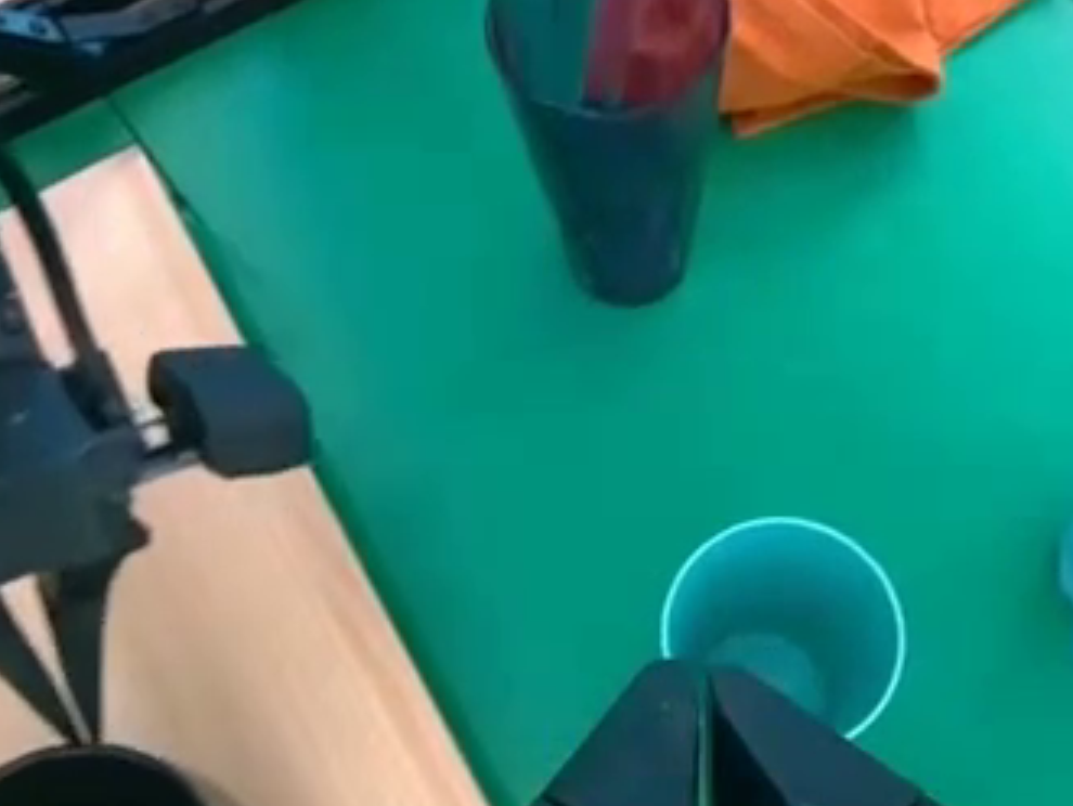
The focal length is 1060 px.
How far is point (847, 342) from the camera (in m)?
0.513
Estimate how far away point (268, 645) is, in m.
0.432
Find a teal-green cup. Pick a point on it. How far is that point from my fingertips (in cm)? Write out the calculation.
Where the fingertips would meet: at (731, 714), depth ≈ 10.9 cm
Teal-green cup: at (788, 625), depth ≈ 40.6 cm
Forward = object depth − fingertip depth = 40.6 − 10.9 = 29.7 cm
Right of the fingertips ≈ 5.1 cm
Down from the fingertips ≈ 1.6 cm
Distance = √(forward² + right² + down²) = √(29.7² + 5.1² + 1.6²) = 30.2 cm
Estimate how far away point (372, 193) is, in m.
0.558
